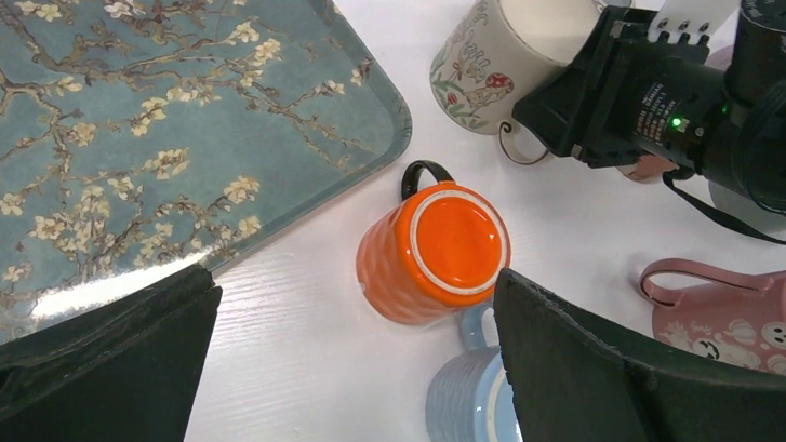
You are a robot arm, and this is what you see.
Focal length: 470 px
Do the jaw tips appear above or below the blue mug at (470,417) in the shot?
Above.

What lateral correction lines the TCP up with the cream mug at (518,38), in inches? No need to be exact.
Right by 4 inches.

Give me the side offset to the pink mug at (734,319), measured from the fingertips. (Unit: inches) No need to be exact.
Right by 12 inches.

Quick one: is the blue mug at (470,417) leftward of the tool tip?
No.

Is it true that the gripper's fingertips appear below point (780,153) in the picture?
Yes.

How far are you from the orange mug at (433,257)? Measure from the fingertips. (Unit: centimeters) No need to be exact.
15 centimeters.

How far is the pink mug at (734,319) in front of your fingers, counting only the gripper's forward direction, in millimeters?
95 millimeters.

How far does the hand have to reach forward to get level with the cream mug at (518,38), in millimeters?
239 millimeters.

